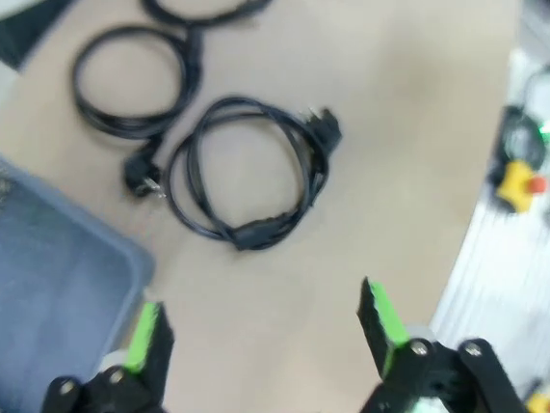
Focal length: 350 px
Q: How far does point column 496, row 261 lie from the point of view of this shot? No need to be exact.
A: Around 57 centimeters.
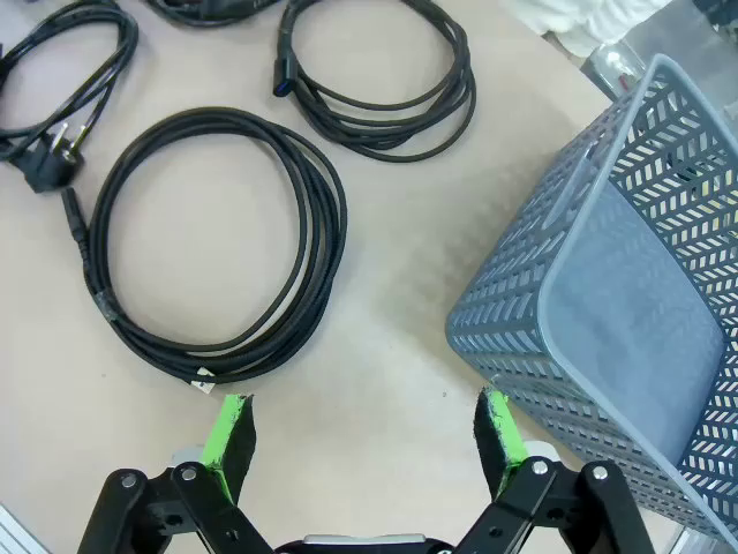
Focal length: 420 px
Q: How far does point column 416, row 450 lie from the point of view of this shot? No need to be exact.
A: Around 25 centimeters.
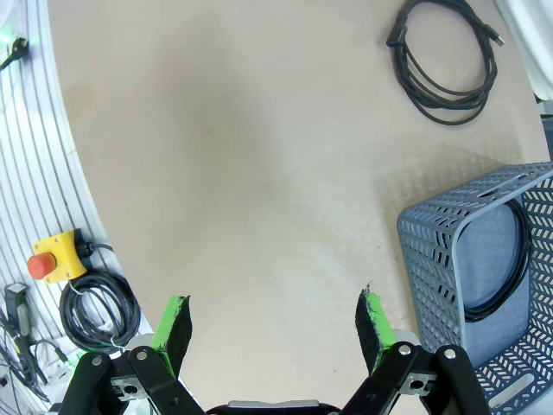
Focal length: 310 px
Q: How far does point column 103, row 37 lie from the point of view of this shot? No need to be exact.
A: Around 28 centimeters.
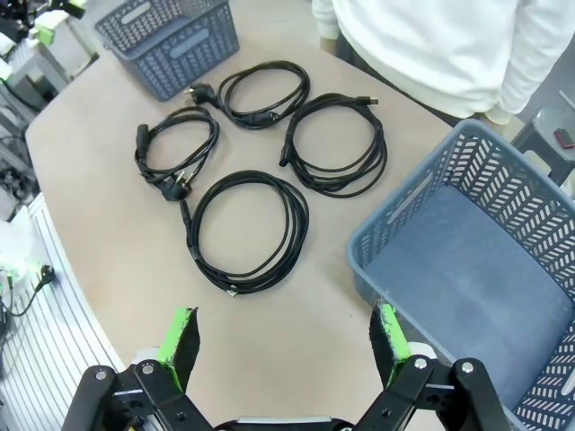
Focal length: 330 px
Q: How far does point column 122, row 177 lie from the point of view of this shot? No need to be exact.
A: Around 51 centimeters.
